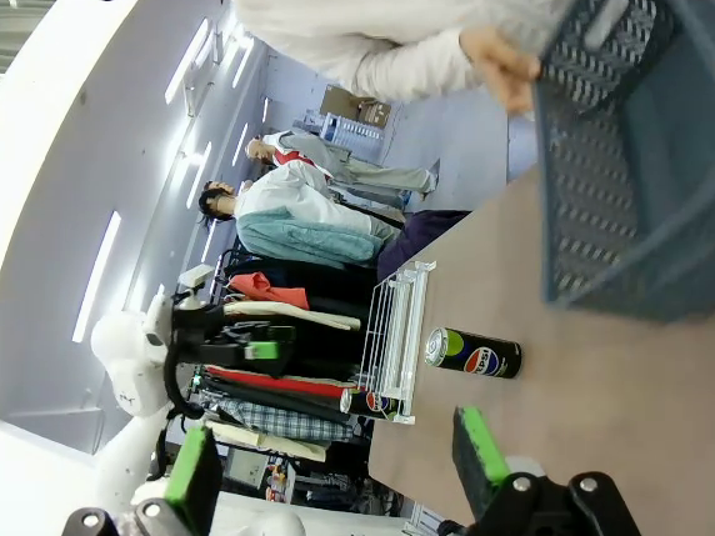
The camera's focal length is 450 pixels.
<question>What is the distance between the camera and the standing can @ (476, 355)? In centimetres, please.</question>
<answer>60.4 centimetres</answer>
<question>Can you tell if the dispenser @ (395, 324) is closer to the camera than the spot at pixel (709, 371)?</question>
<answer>no</answer>
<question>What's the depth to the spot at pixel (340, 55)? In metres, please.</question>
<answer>0.716 metres</answer>
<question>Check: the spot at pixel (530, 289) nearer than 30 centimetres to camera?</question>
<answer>no</answer>
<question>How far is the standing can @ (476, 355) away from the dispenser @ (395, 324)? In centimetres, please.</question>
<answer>57.0 centimetres</answer>
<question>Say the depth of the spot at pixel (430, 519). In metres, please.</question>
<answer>1.011 metres</answer>
